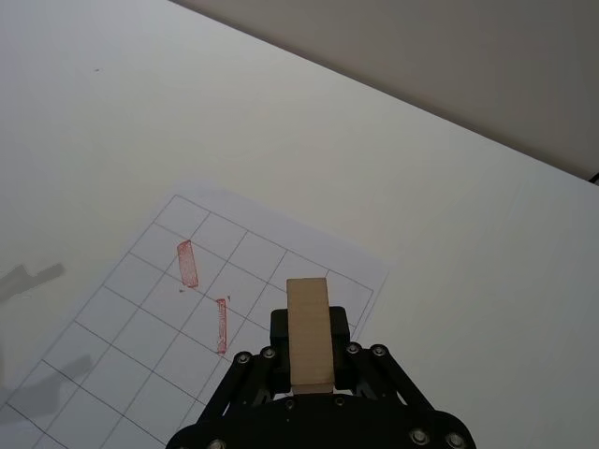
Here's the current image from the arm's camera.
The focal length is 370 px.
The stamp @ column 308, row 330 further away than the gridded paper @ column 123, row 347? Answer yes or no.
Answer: No
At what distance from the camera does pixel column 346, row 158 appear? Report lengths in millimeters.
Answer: 341 millimeters
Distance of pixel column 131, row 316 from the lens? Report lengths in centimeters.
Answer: 28.4 centimeters
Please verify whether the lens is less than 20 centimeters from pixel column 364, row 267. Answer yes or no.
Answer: No
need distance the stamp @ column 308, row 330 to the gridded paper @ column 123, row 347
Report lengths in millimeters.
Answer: 189 millimeters
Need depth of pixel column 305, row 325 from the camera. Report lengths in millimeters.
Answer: 152 millimeters
